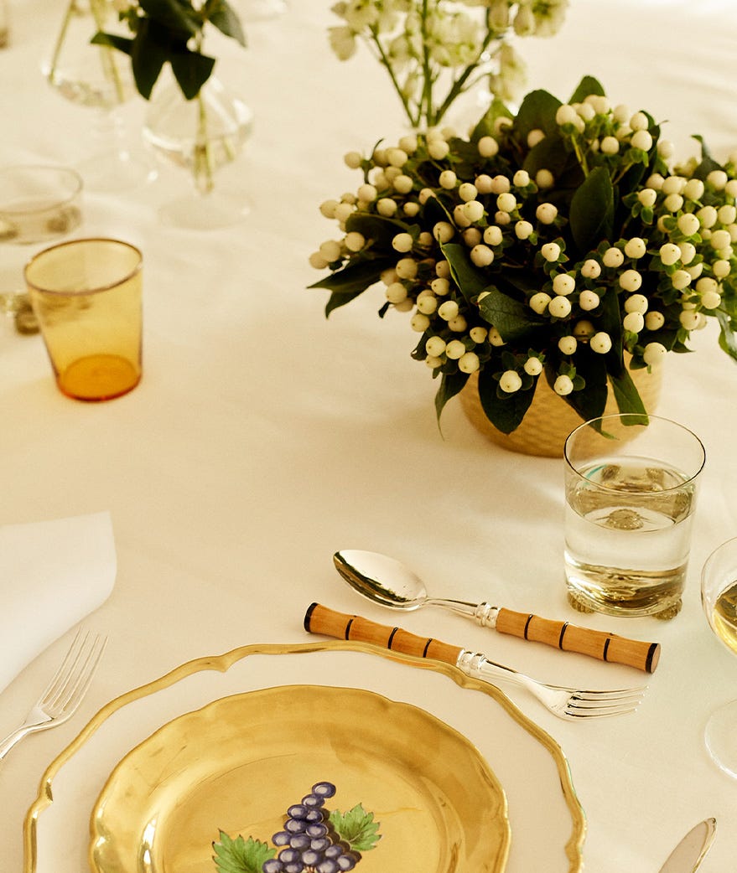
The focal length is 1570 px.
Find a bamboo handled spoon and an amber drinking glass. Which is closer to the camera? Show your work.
Bamboo handled spoon: at (503, 620), depth ~ 77.5 cm
Amber drinking glass: at (90, 315), depth ~ 93.4 cm
Comparison: 77.5 < 93.4
Answer: bamboo handled spoon
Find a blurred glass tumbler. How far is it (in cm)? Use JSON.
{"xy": [629, 513], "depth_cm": 77.1}
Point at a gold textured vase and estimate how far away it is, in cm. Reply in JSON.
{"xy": [550, 415], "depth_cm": 86.2}
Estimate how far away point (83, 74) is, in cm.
117.9
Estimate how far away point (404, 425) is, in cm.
92.9
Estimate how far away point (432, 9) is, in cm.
102.4
